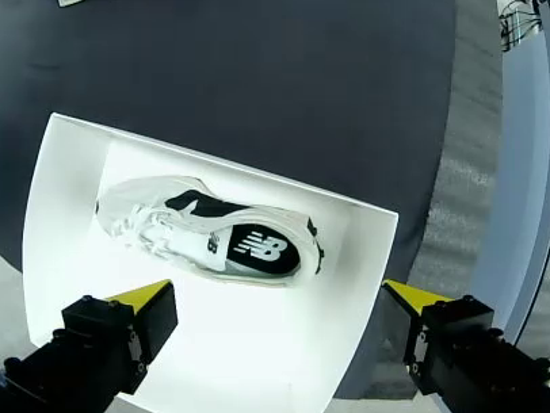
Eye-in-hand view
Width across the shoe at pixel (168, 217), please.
About 0.084 m

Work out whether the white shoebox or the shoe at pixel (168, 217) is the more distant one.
The white shoebox

